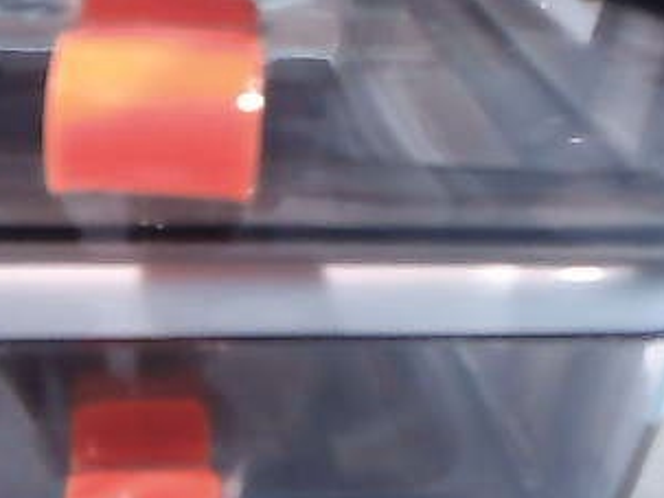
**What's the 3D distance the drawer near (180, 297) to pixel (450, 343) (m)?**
The distance is about 0.030 meters.

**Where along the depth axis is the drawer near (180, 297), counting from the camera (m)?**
0.094 meters or so.

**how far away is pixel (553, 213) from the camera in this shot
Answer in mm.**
That's 103 millimeters.

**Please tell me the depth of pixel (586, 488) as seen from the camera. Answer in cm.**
12.7 centimeters, roughly.

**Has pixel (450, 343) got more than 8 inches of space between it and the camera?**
no

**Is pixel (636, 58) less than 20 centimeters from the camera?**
yes

